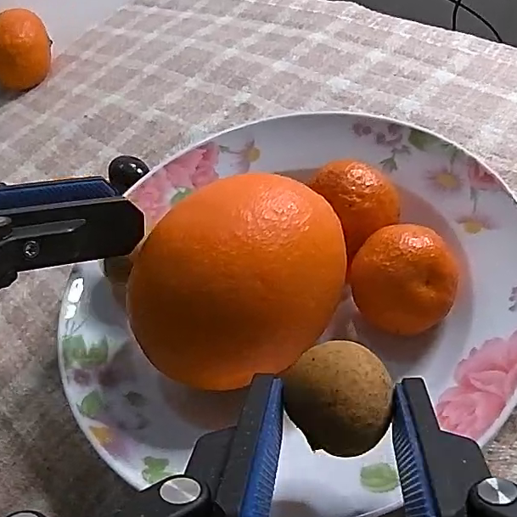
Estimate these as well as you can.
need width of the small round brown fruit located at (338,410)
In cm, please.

2.4 cm

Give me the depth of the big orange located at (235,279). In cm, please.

14.2 cm

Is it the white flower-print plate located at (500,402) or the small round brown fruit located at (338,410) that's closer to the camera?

the small round brown fruit

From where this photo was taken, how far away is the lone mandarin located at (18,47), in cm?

34.8 cm

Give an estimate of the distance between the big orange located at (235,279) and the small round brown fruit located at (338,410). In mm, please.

50 mm

